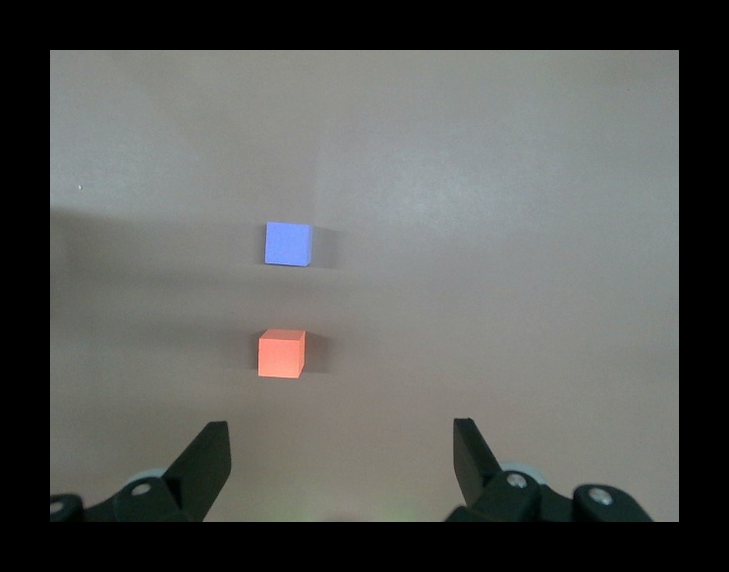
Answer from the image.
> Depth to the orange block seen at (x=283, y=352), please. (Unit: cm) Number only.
58
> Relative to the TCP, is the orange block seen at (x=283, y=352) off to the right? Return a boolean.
False
